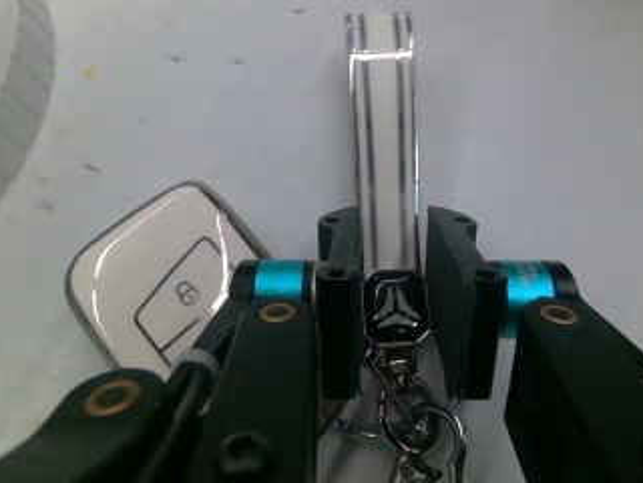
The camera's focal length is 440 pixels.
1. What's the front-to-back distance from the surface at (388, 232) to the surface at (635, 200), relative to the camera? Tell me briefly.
2.2 cm more distance.
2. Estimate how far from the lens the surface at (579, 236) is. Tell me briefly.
11.2 cm or so.
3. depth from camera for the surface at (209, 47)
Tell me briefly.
About 13.9 cm from the camera.
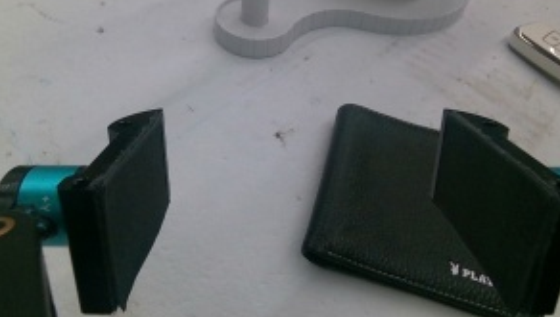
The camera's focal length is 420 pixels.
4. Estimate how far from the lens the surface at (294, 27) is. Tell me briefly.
30.2 cm or so.
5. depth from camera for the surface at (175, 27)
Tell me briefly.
About 30.1 cm from the camera.
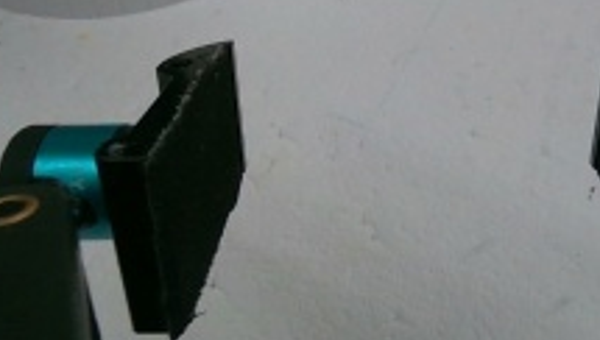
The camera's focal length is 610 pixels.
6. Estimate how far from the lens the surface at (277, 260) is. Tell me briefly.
18.1 cm or so.
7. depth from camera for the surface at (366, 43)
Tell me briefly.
About 22.8 cm from the camera.
